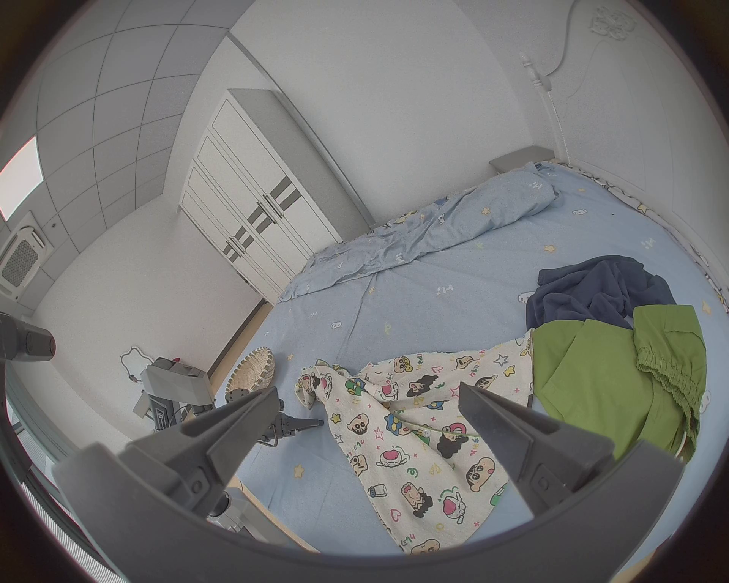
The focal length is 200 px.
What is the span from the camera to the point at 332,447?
365 mm

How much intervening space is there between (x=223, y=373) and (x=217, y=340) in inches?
22.27

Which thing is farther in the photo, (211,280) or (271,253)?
(211,280)

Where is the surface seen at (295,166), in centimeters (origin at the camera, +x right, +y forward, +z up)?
(-50.1, 123.5, 91.3)

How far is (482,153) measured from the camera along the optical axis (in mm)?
1141

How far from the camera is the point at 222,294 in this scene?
2920 mm

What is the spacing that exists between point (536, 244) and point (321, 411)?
29.71 inches

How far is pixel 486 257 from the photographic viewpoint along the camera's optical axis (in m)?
0.533

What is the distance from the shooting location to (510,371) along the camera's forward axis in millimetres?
263

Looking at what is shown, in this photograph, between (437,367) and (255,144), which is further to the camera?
(255,144)

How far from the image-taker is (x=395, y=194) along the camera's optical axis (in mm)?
1603

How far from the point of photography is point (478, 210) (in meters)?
0.633

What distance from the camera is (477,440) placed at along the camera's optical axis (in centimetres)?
23.2

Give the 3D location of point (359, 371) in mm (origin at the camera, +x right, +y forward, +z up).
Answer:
(-13, 504, -212)

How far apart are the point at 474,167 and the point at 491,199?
94.8cm

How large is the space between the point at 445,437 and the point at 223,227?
236.7cm

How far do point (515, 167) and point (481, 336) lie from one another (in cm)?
114.5

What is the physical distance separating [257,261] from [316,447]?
79.94 inches

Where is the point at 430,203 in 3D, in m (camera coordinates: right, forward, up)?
(0.570, 1.559, 0.763)

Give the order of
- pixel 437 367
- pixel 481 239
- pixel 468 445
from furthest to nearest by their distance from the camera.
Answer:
pixel 481 239 > pixel 437 367 > pixel 468 445

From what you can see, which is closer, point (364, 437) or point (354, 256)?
point (364, 437)

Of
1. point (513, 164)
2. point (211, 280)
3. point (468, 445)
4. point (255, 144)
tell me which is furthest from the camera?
point (211, 280)

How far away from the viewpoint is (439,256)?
676 millimetres
